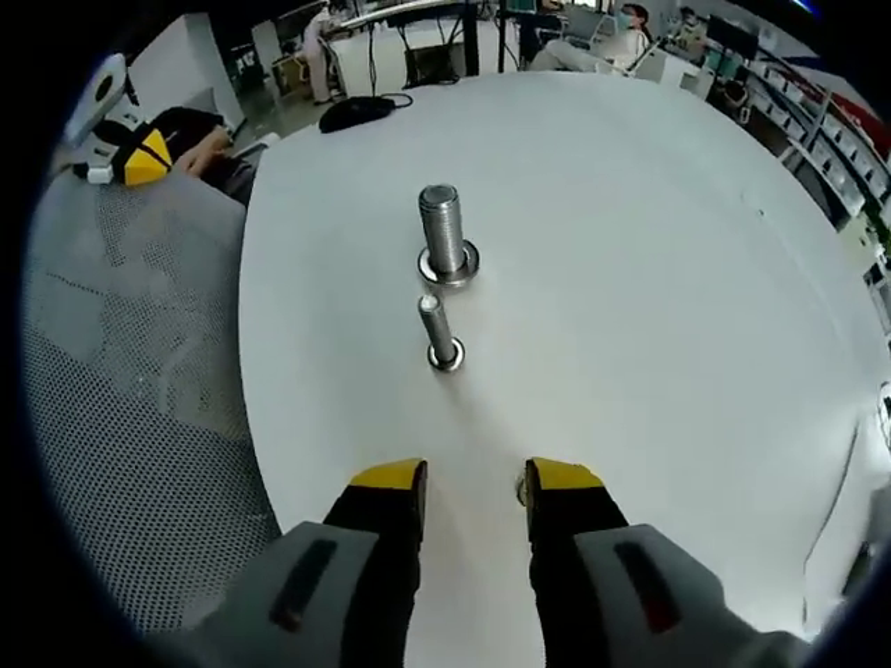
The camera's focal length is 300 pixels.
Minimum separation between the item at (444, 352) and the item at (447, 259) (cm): 3.1
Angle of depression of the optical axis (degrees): 64
